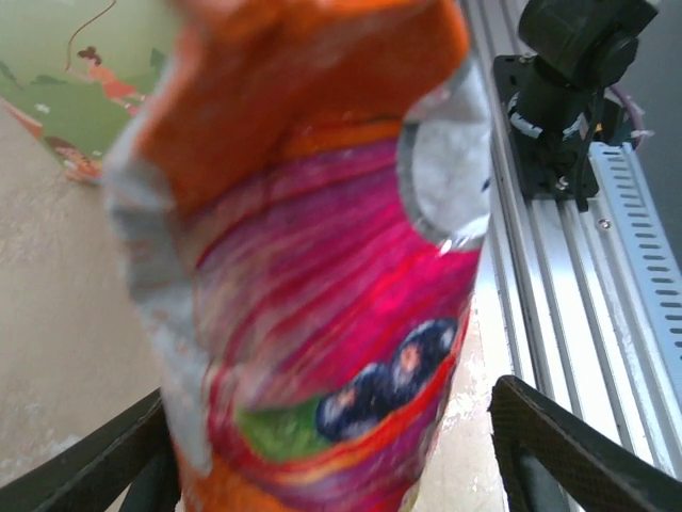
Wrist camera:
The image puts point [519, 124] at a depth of 41.9 centimetres.
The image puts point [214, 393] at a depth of 6.9 centimetres.
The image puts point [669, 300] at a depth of 33.9 centimetres.
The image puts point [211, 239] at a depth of 6.9 centimetres.
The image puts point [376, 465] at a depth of 6.8 centimetres.
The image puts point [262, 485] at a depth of 6.8 centimetres.
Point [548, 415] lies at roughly 7.2 centimetres from the camera.
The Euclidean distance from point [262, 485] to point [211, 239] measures 4.2 centimetres.
